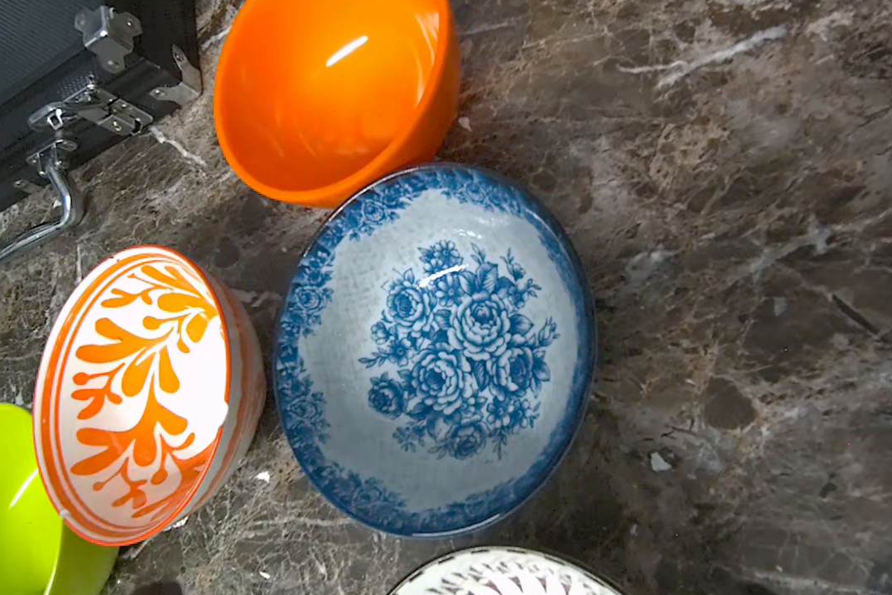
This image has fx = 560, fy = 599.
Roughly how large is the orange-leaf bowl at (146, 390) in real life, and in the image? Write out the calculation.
True size: about 11.6 cm
Edges: (54, 507), (225, 289)
Size in pixels = sqrt((225 - 54)^2 + (507 - 289)^2) = 277 px
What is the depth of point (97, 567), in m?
0.264
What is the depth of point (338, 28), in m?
0.259
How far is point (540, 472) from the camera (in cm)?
16.4
